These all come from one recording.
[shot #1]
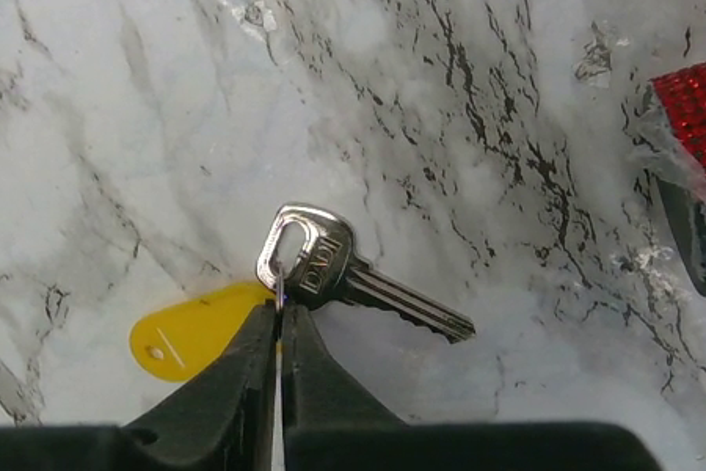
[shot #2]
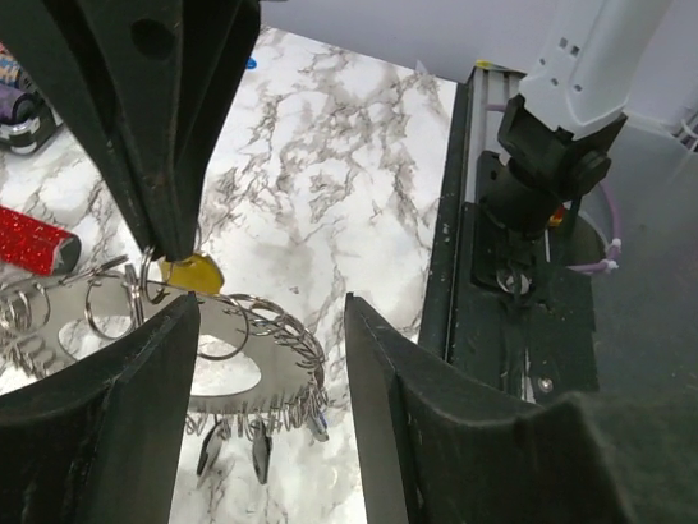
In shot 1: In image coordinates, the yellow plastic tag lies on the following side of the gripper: left.
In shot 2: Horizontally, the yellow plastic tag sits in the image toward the left.
